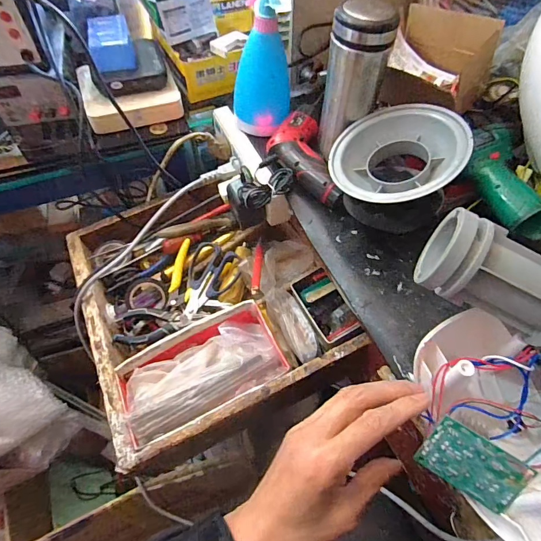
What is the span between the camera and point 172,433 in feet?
1.538

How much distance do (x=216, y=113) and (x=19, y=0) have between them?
271 mm

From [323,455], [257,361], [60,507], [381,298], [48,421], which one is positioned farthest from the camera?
[60,507]

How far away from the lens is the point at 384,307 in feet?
1.449

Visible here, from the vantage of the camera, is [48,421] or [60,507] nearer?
[48,421]

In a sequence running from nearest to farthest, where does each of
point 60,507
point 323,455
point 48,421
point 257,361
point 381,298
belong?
point 323,455 < point 381,298 < point 257,361 < point 48,421 < point 60,507

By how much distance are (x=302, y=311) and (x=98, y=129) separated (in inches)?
16.14

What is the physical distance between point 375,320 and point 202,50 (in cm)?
49.7

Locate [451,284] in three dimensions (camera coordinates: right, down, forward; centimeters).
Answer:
(13.8, 1.1, 28.8)

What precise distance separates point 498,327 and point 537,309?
0.066 meters

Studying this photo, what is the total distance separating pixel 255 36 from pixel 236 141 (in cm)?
14.1

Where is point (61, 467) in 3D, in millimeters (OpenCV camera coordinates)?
(-467, 443, 889)

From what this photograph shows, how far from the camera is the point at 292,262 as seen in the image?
0.620m

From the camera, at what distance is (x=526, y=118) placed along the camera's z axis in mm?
448

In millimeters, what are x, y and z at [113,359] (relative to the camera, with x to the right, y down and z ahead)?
(-216, 124, 547)

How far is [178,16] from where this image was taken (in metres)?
0.575

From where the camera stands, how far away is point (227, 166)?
0.610m

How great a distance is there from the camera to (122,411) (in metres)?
0.493

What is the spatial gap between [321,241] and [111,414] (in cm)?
34.1

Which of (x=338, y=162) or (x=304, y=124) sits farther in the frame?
(x=304, y=124)

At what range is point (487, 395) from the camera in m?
0.376

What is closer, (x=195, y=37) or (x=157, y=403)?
(x=157, y=403)

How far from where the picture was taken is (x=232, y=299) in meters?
0.614
